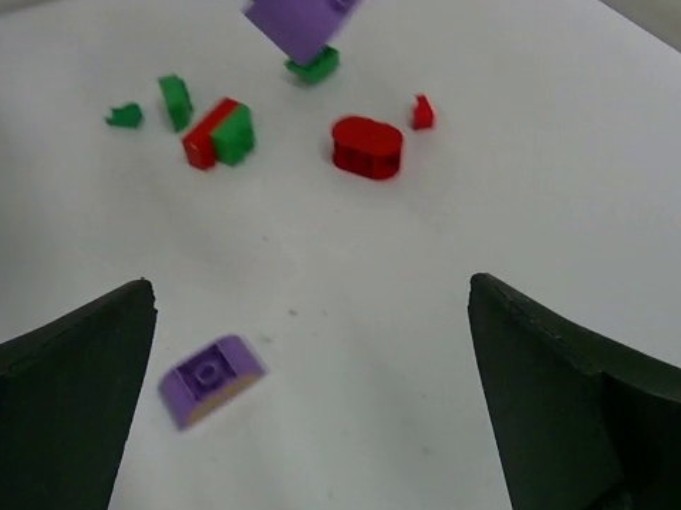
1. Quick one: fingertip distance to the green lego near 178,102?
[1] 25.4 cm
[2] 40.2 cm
[2] 40.2 cm
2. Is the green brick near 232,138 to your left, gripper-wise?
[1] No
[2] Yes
[2] Yes
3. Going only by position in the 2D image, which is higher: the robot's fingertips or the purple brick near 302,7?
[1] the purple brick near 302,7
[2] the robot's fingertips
[1] the purple brick near 302,7
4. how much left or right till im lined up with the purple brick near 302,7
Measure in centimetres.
left by 0.5 cm
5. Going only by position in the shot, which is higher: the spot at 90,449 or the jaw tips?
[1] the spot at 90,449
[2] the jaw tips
[2] the jaw tips
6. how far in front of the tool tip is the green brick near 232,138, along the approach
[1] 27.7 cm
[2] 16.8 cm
[1] 27.7 cm
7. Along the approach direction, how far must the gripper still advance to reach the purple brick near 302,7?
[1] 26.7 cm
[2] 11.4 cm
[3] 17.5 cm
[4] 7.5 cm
[2] 11.4 cm
